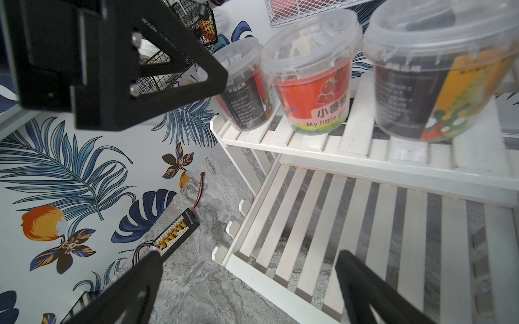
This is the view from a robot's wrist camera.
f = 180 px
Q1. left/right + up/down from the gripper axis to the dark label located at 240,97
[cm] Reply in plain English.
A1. To center the dark label located at 240,97 on the tool axis, the gripper moves 1.2 centimeters to the left and 6.0 centimeters up.

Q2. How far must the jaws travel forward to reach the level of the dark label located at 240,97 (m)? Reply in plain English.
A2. Moving straight along its axis, the tool tip reaches the level of the dark label located at 240,97 after 0.114 meters.

